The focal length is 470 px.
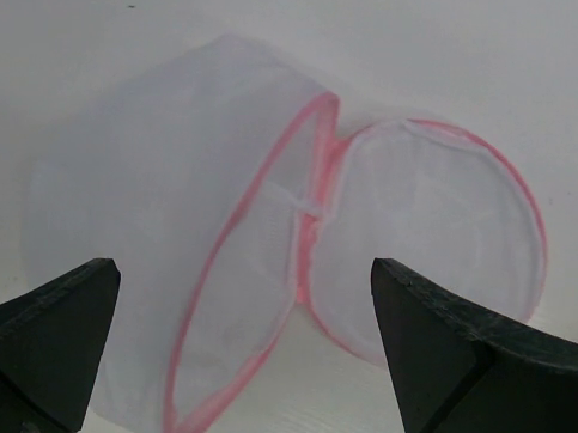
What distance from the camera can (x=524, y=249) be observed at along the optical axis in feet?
1.06

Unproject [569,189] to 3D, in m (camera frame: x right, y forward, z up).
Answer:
(0.190, 0.327, 0.018)

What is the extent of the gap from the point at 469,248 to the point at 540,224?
54 millimetres

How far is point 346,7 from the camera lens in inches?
12.33

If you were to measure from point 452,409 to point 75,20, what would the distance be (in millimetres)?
313

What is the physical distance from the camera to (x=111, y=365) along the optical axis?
0.958 ft

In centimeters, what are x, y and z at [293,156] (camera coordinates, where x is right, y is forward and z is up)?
(0.3, 30.3, 3.9)

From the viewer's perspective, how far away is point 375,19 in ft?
1.03

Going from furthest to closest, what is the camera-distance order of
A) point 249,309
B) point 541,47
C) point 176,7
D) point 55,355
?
point 541,47 > point 176,7 > point 249,309 > point 55,355

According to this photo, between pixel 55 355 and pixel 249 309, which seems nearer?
pixel 55 355

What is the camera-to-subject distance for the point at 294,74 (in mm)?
308

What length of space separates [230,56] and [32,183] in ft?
0.50

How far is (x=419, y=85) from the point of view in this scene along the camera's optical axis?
316 mm

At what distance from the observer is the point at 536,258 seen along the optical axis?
1.062 feet

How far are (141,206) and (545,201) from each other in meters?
0.27

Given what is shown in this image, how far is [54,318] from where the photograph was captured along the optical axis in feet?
0.34

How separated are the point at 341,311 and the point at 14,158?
0.23 meters

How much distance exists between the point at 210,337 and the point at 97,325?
0.534 ft

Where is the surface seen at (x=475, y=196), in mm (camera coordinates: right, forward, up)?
(123, 316, 13)

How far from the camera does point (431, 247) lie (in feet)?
1.02

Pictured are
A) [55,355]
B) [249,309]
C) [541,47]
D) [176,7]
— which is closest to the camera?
[55,355]

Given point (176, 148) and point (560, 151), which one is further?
point (560, 151)

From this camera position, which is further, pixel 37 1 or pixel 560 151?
pixel 560 151
